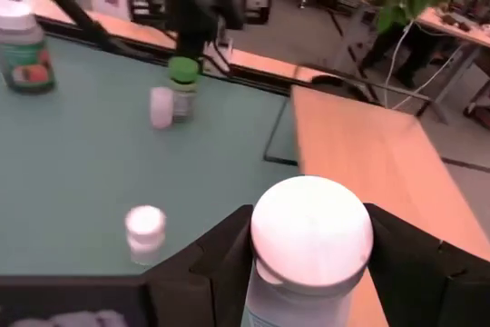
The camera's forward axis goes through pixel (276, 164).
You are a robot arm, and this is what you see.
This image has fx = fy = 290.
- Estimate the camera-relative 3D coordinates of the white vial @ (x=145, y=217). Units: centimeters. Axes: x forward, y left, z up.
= (28.7, 12.9, -5.1)
